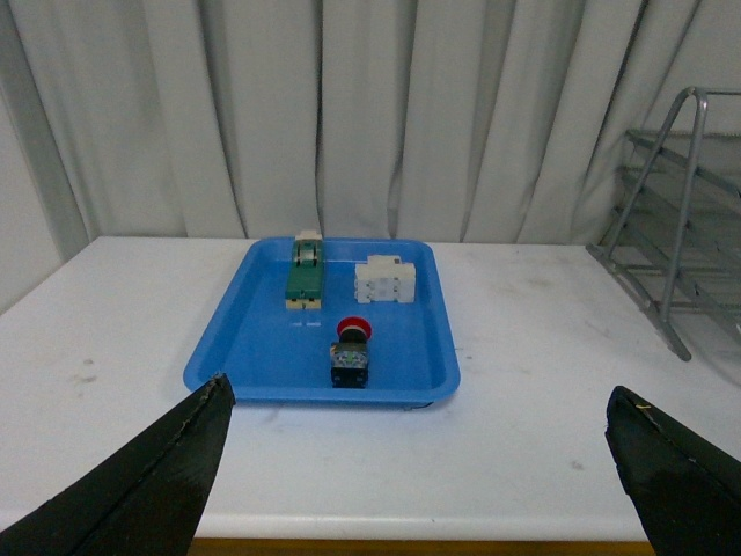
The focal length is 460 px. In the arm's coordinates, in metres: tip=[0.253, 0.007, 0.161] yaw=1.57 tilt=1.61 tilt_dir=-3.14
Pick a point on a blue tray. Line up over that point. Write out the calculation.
Blue tray: pixel (271, 348)
Going straight down, the gripper lands: below the picture
Offset right in the picture ≈ -0.113 m
Offset up in the picture ≈ 0.344 m
Picture right, in the arm's axes = (cos(yaw), sin(yaw)) = (cos(1.57), sin(1.57)) = (0.001, 1.000)
Picture up, in the arm's axes = (-sin(yaw), cos(yaw)) = (-1.000, 0.001)
Move = offset right · picture right + offset up · picture up = -0.113 · (0.001, 1.000) + 0.344 · (-1.000, 0.001) = (-0.344, -0.113) m
New position = tip + move = (0.253, 0.007) + (-0.344, -0.113) = (-0.091, -0.106) m
Distance to move = √((-0.344)² + (-0.113)²) = 0.362 m
Lined up to begin with (within 0.02 m)? 0.362 ≥ 0.02, so no
